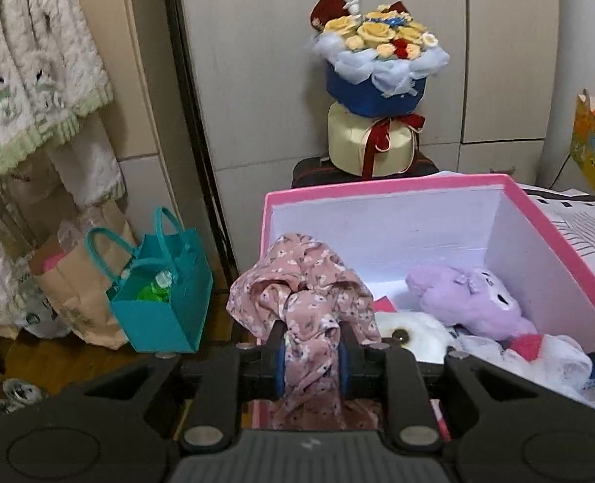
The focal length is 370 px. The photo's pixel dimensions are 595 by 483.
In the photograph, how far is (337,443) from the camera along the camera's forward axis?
0.188 feet

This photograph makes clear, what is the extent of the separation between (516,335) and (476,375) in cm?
19.6

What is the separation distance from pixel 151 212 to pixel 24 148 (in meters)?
0.567

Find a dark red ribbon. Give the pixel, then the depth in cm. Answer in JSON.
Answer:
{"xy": [369, 147], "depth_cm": 72.0}

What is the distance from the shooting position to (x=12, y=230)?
101.0 cm

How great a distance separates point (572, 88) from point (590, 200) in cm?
61.5

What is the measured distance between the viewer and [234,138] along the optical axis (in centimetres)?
90.3

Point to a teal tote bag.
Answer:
(162, 294)

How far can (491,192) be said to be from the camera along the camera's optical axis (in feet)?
0.913

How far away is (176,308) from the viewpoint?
0.805 meters

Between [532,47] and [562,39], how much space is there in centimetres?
14.7

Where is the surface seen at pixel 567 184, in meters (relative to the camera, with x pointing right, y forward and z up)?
(0.864, 0.938, 0.185)

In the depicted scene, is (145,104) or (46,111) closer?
(46,111)

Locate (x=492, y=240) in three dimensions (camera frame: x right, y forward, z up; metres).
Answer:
(0.179, 0.304, 0.001)

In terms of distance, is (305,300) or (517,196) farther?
(517,196)

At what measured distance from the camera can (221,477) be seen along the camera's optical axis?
0.157 ft

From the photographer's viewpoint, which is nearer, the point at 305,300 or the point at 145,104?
the point at 305,300

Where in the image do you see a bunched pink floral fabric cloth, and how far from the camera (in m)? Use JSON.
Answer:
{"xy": [305, 294], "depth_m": 0.145}

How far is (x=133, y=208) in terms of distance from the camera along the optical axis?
3.676ft

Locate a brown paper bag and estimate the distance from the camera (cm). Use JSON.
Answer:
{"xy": [69, 294], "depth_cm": 80.1}

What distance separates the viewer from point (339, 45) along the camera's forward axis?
0.571 metres
